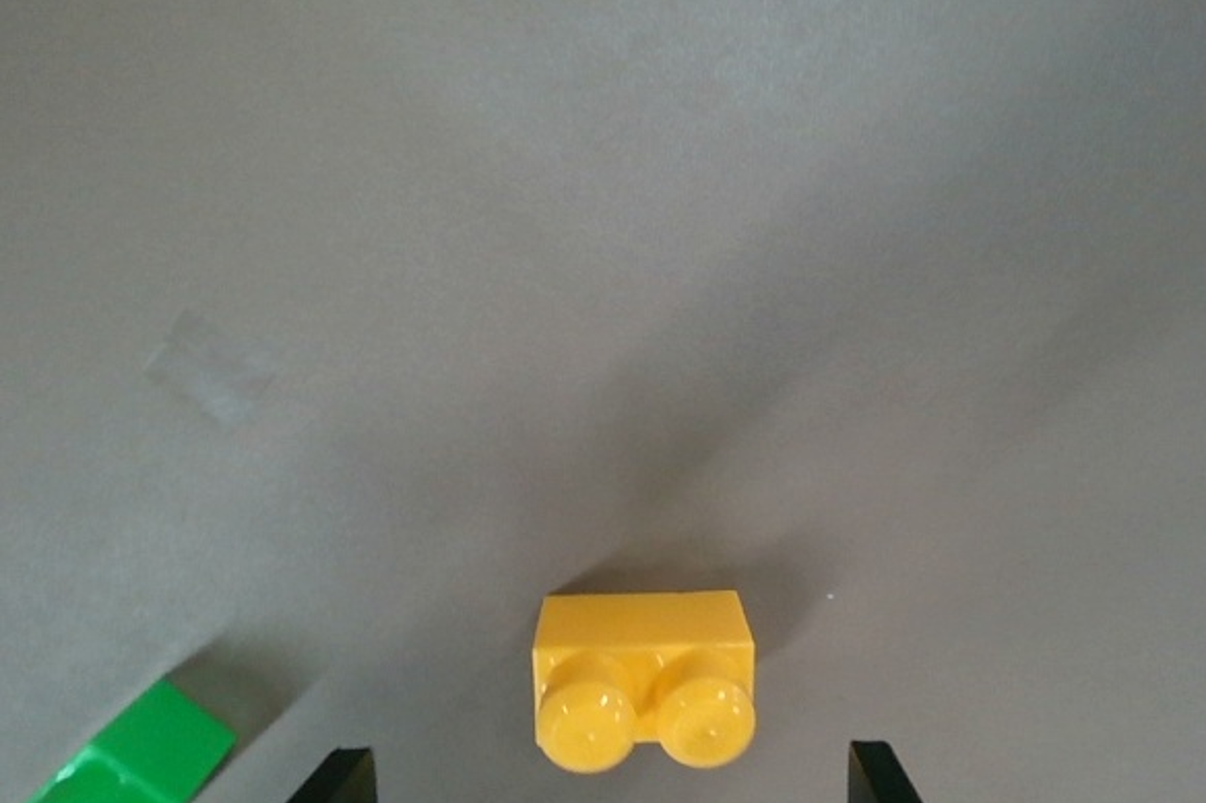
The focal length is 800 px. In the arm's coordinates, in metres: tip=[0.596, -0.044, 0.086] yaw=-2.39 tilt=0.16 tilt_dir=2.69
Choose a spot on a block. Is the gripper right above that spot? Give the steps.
Block: pixel (630, 667)
Where the gripper would land: (617, 596)
Error right in the picture ≈ 0.004 m
Error up in the picture ≈ -0.012 m
Picture right, in the arm's axes = (cos(yaw), sin(yaw)) = (cos(-2.39), sin(-2.39)) = (-0.731, -0.683)
Picture up, in the arm's axes = (-sin(yaw), cos(yaw)) = (0.683, -0.731)
Move = error right · picture right + error up · picture up = 0.004 · (-0.731, -0.683) + (-0.012) · (0.683, -0.731) = (-0.011, 0.006) m
Goal = tip + move = (0.596, -0.044) + (-0.011, 0.006) = (0.585, -0.038) m
Distance to move = √((-0.011)² + 0.006²) = 0.013 m
Lined up (within 0.02 m)? 0.013 < 0.02, so yes
